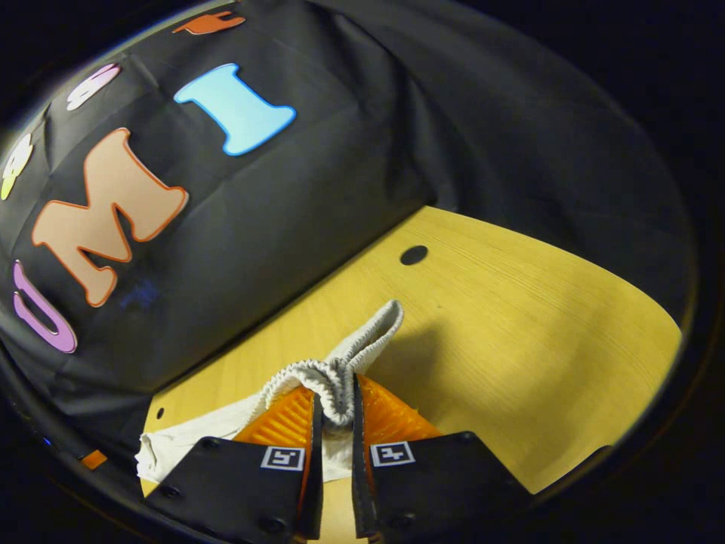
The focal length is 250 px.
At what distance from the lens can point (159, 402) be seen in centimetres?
45.7

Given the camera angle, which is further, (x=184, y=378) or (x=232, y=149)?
(x=184, y=378)

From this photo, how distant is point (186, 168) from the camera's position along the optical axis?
34.7 cm

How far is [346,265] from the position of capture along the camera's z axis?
55.0cm

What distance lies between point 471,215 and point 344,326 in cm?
46.6

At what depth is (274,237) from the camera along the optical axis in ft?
1.50

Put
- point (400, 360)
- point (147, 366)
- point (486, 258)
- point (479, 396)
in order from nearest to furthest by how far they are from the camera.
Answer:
point (479, 396)
point (400, 360)
point (486, 258)
point (147, 366)

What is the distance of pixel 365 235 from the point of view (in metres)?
0.53

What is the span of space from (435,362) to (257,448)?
0.24 meters

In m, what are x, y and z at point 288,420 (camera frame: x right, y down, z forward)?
(-0.031, 0.075, 0.085)

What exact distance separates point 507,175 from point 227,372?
857mm

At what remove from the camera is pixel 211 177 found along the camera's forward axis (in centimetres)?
37.6

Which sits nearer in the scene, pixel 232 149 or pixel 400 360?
pixel 400 360

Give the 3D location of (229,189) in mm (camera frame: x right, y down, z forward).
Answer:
(-251, -186, 396)

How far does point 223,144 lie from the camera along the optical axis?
1.186ft

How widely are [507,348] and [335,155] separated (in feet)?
1.54

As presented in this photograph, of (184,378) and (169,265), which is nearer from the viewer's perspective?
(169,265)

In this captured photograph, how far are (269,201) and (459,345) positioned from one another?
424 mm

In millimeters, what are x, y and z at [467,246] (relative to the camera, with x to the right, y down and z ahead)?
(179, -49, 385)

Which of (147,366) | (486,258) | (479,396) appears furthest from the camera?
(147,366)

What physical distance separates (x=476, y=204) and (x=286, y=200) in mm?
475

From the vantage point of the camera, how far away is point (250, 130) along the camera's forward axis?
14.52 inches

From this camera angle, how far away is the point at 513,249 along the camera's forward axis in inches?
12.57
